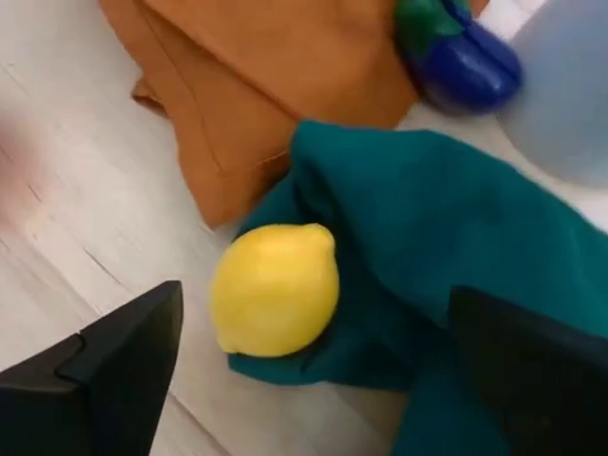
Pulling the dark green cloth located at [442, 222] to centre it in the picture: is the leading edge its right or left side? left
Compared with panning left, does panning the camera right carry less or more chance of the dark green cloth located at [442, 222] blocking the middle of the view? more
